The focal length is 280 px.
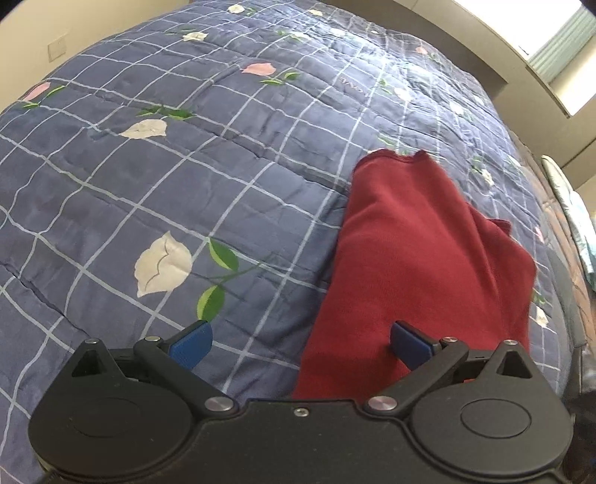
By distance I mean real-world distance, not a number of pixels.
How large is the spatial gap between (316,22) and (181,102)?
22.52 inches

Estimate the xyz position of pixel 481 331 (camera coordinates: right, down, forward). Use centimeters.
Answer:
(14.1, 5.9, 18.1)

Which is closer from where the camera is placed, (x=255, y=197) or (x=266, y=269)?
(x=266, y=269)

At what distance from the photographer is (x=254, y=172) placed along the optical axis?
0.849 feet

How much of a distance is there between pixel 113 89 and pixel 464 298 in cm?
44.0

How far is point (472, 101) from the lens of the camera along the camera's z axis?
642 millimetres

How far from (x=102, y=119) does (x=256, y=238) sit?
23.0 centimetres

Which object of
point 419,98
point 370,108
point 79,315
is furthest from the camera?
point 419,98

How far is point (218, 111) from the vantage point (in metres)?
0.28

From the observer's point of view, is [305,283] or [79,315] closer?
[79,315]

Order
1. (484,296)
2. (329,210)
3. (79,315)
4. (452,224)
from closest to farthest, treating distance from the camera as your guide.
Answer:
1. (79,315)
2. (484,296)
3. (452,224)
4. (329,210)

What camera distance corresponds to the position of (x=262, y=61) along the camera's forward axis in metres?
0.36

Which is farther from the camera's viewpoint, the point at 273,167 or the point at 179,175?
the point at 273,167

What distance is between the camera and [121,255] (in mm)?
181

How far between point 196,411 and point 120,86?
1.250 ft

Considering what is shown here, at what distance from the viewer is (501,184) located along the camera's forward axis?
454mm

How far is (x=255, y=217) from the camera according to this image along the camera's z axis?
0.24 m

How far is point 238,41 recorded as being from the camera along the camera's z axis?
37.6cm

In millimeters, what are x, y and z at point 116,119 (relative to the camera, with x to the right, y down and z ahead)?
(-204, -152, 230)

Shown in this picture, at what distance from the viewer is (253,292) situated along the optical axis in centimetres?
20.7

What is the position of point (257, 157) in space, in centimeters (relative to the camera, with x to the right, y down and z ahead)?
(-4.5, -10.2, 27.1)

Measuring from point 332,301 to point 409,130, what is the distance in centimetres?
37.7

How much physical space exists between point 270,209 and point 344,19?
855mm
